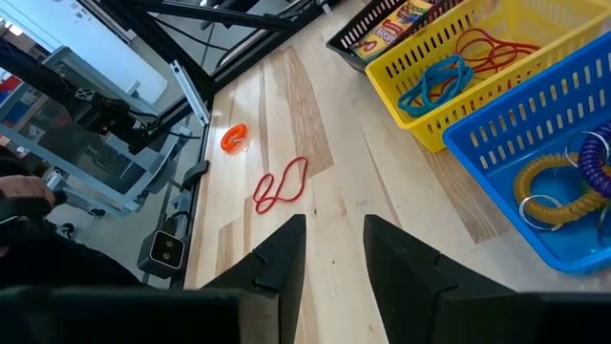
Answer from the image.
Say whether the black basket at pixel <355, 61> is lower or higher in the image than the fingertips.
higher

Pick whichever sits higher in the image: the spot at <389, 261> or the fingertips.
the fingertips

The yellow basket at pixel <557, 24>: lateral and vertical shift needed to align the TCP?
right 19.0 centimetres; up 8.1 centimetres

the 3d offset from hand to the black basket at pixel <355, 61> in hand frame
right 4.6 centimetres; up 5.1 centimetres; forward 29.6 centimetres

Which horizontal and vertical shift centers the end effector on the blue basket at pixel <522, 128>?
right 14.4 centimetres; up 0.8 centimetres

